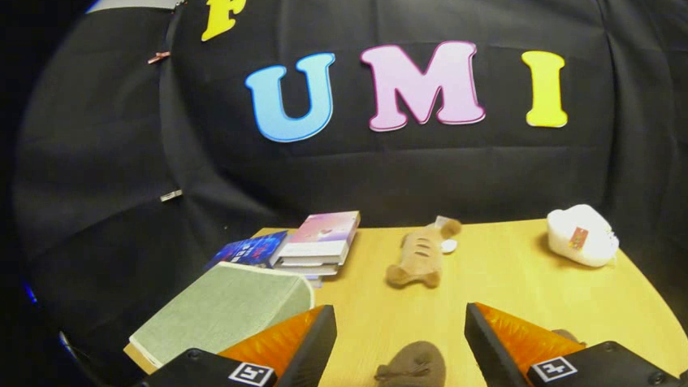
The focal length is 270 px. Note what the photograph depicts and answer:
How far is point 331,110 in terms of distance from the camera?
0.827 metres

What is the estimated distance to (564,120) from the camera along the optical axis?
0.632 m

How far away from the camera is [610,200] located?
0.639m

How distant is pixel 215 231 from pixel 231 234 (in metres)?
0.082

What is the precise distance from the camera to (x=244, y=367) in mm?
71

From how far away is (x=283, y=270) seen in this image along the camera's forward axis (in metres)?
0.613

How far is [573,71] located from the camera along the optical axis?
1.838 ft

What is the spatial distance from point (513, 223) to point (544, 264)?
0.268 m

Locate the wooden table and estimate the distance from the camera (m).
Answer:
[607,303], 0.261 m

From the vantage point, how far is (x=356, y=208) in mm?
920

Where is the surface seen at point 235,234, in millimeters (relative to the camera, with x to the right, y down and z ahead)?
(-503, 204, 1133)

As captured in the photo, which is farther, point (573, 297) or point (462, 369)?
point (573, 297)

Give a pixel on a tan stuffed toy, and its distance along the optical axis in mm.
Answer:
[418, 258], 535 mm

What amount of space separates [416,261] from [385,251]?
0.187m

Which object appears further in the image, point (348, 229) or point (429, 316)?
point (348, 229)

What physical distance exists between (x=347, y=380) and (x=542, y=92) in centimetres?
100.7

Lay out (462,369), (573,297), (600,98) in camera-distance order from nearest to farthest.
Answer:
(462,369)
(573,297)
(600,98)

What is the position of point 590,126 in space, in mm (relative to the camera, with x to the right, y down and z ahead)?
(835, -289, 604)

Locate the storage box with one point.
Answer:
[225,310]

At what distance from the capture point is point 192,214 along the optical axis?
1.090 metres
